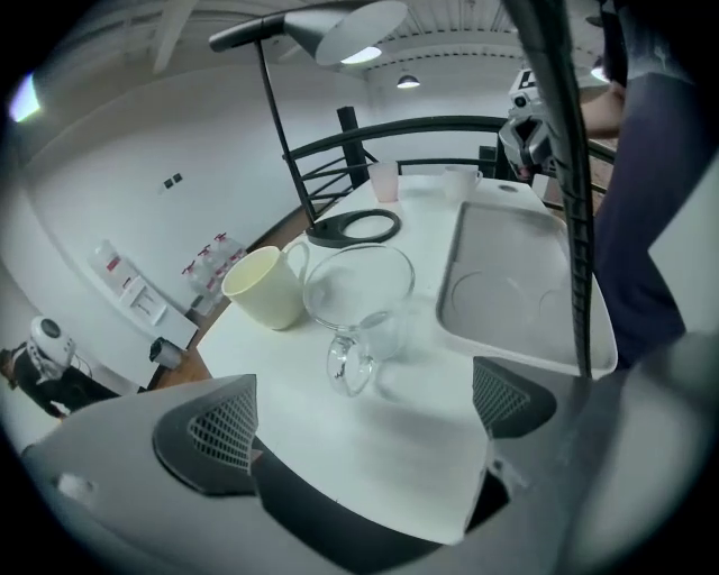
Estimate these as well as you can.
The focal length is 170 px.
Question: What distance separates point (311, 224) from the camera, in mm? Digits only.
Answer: 366

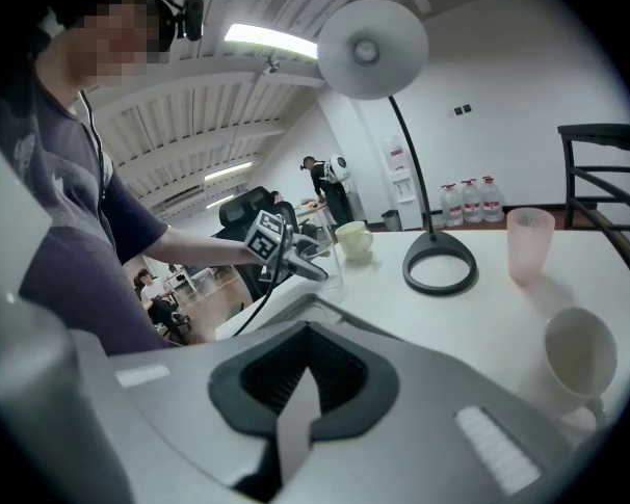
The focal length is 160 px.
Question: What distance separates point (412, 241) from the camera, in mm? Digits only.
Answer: 392

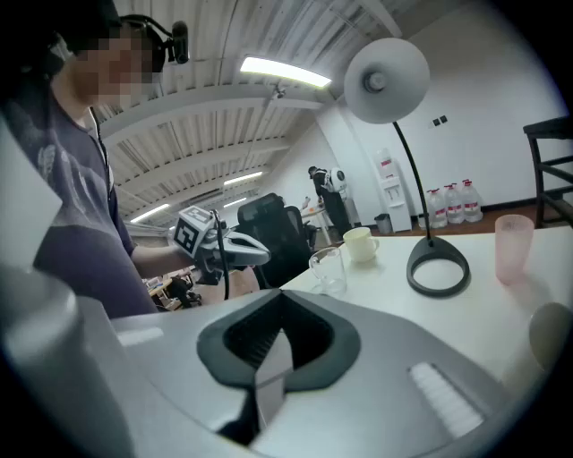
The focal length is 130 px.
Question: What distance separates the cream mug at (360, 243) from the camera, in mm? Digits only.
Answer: 368

